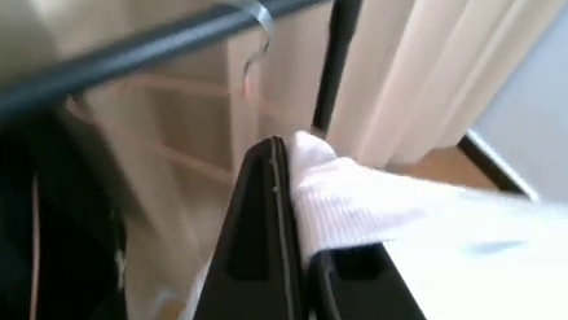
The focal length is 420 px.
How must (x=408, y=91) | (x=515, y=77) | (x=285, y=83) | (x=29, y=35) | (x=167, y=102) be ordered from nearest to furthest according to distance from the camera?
1. (x=29, y=35)
2. (x=167, y=102)
3. (x=285, y=83)
4. (x=408, y=91)
5. (x=515, y=77)

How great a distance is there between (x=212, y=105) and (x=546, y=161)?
1211 mm

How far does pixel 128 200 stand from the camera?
0.782 meters

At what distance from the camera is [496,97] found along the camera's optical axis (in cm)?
148.6

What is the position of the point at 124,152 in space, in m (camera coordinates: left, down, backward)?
(0.259, -0.012, -0.671)

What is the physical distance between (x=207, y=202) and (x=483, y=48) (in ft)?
2.699

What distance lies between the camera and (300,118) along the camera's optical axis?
0.933 meters

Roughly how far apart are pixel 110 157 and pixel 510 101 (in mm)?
1304

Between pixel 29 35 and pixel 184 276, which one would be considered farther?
pixel 184 276

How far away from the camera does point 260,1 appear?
271mm

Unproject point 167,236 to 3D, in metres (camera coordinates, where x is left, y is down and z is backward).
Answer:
(0.265, 0.174, -0.940)

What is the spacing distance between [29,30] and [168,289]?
3.276 feet

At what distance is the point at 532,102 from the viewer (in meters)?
1.384

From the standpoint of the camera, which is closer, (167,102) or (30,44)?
(30,44)

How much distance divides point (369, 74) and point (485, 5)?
1.008 ft

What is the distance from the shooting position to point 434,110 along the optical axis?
1.353m

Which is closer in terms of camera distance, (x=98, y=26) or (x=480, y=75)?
(x=98, y=26)

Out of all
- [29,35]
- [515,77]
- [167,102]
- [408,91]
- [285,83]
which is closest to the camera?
[29,35]

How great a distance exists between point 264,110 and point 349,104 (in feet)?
0.740

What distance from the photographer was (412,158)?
1.626 metres

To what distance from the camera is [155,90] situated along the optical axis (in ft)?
2.186

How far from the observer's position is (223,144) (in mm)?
813

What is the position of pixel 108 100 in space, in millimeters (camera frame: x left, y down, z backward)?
(249, -84, -584)
